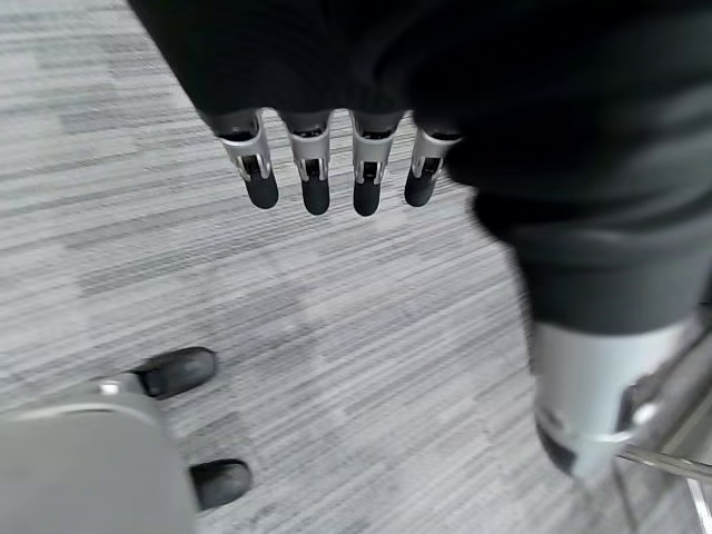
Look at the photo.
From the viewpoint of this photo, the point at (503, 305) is 0.873 meters away.
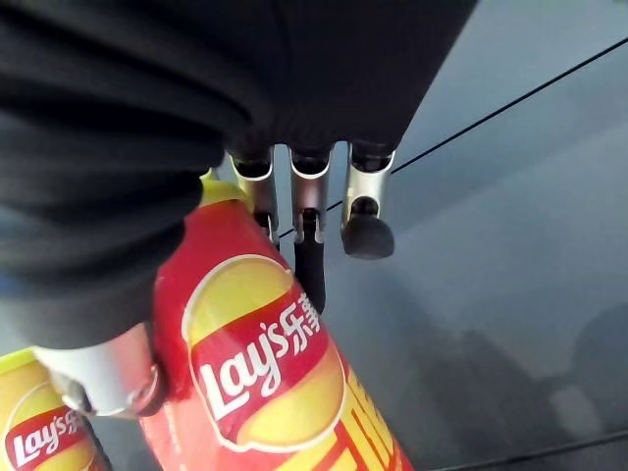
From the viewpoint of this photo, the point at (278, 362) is 0.081 meters away.
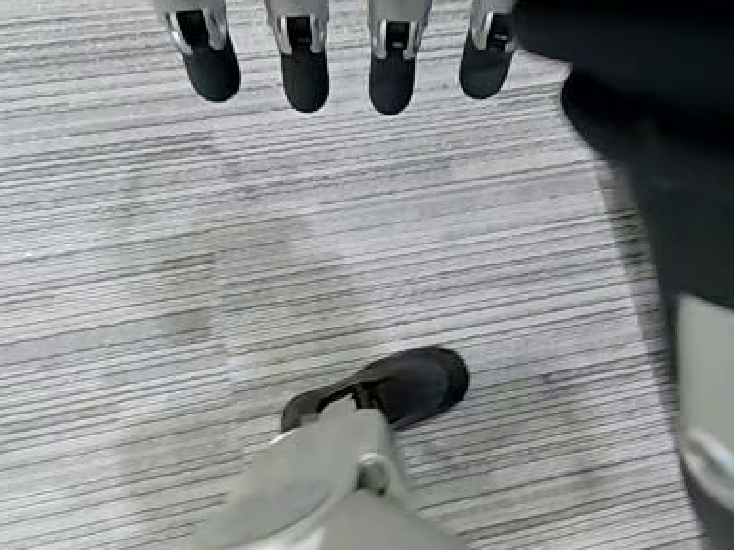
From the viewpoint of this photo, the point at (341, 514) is 0.267 meters away.
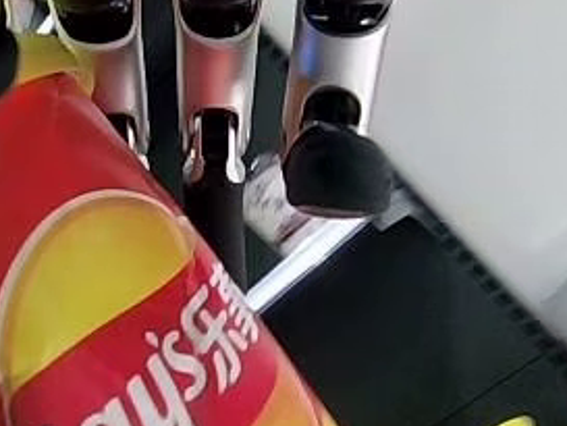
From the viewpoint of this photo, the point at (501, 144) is 0.806 meters away.
